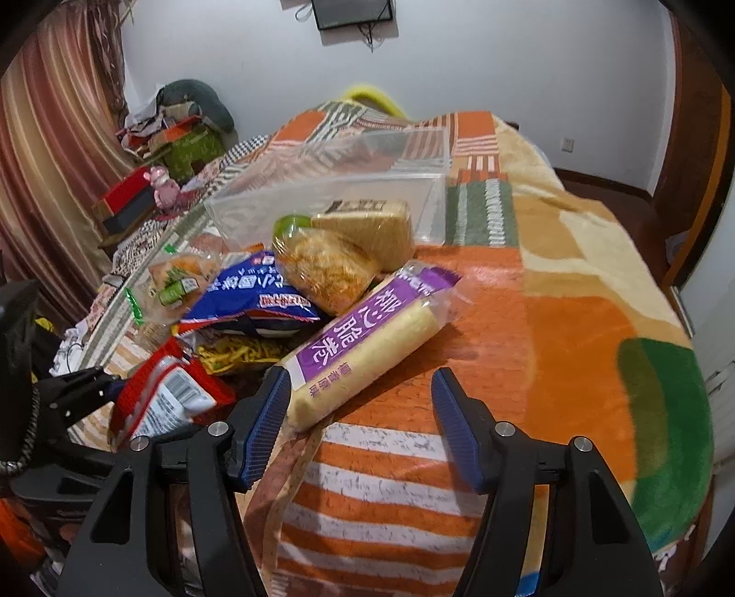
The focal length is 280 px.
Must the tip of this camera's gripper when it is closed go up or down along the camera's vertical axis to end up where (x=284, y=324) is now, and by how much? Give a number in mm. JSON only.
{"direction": "up", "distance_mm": 25}

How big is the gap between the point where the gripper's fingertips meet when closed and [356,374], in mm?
7

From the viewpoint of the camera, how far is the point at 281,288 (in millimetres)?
163

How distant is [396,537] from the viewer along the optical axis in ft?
0.301

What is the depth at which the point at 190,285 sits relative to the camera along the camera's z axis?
0.191 m

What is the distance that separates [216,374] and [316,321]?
7.2cm

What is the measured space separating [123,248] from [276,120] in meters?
1.235

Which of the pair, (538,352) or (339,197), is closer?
(538,352)

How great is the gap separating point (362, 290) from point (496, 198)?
21.0cm

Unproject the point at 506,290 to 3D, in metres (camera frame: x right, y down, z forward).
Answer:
(0.108, -0.011, 0.188)

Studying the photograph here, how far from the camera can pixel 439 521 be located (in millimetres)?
91

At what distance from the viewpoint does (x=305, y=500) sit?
0.107 metres

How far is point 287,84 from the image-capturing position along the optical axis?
49.47 inches

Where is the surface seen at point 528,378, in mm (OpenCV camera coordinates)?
(90, 39, 130)

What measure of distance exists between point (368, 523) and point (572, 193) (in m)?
1.892

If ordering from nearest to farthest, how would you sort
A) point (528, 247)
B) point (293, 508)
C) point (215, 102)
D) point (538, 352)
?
point (293, 508)
point (538, 352)
point (528, 247)
point (215, 102)

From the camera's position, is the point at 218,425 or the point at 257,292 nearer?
the point at 218,425

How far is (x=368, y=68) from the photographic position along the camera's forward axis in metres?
1.147

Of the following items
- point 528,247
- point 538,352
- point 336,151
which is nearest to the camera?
point 538,352

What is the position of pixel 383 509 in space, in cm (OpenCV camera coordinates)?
(1.0, 8.7, 9.8)

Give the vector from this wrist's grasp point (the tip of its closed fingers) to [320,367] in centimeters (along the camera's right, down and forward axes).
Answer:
(-2.1, -0.6, 1.0)

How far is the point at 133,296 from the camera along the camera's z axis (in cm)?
25.9

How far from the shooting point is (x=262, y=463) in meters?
0.072

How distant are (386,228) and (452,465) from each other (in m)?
0.161

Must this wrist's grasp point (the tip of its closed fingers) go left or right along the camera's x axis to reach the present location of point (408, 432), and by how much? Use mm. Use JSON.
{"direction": "right", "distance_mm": 21}

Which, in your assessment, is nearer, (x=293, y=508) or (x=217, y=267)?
(x=293, y=508)

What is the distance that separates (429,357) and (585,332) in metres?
0.110
